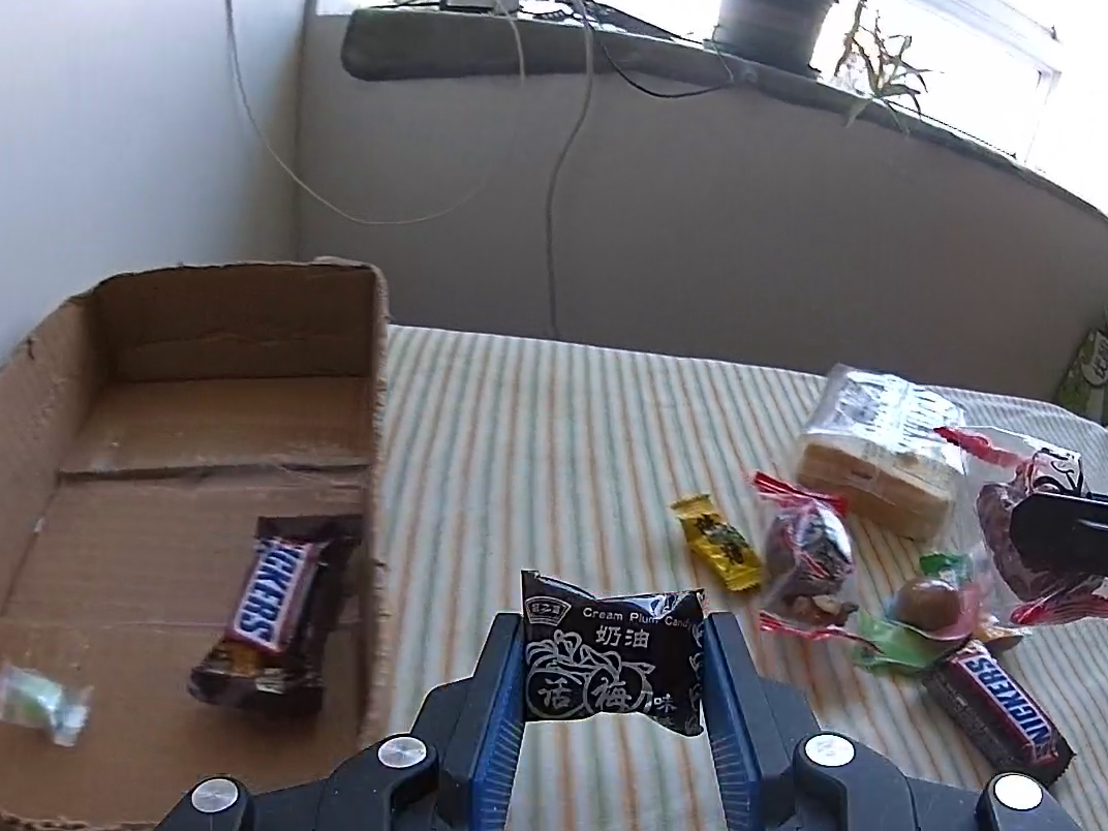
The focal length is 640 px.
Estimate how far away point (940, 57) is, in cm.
121.0
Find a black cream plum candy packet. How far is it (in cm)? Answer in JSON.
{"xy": [611, 654], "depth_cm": 10.9}
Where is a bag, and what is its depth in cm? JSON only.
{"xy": [998, 519], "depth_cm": 16.0}
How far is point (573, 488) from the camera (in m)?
0.28
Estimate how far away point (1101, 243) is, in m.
0.73
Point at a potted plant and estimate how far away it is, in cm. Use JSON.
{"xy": [771, 4], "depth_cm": 55.0}
